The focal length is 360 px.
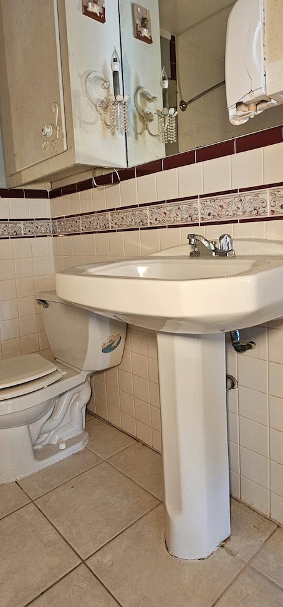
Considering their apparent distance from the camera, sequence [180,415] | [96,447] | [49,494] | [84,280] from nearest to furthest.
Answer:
[84,280], [180,415], [49,494], [96,447]

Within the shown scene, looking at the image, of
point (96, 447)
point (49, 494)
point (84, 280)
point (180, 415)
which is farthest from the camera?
point (96, 447)

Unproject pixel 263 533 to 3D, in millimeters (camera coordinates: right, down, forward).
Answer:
(350, 653, 1092)

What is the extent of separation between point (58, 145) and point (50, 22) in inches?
16.3

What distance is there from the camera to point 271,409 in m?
1.06

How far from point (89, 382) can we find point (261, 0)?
1473 millimetres

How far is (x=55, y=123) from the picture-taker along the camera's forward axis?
1236 mm

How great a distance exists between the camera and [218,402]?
96 cm

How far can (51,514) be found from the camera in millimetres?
1198

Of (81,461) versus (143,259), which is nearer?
(143,259)

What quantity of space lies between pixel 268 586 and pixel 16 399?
883 mm

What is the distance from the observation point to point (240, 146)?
3.21 ft

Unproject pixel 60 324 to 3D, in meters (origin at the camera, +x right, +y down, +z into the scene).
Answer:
(-0.34, 0.08, 1.47)

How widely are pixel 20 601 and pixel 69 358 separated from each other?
769mm

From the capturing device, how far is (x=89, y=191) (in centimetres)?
153

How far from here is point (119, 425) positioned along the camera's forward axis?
1.67 metres

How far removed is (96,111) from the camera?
1.22m

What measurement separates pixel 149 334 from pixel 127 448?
19.6 inches

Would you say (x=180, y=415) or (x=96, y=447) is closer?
(x=180, y=415)

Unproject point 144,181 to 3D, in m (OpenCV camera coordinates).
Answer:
(0.01, -0.45, 1.28)

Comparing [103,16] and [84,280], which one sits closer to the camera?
[84,280]

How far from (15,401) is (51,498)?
1.14ft

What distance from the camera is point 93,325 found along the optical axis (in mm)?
1377
